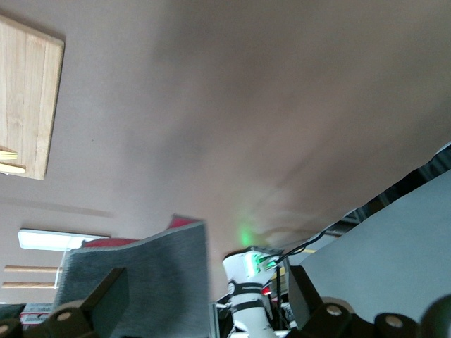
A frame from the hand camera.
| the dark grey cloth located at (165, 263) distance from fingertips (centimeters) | 5.8 |
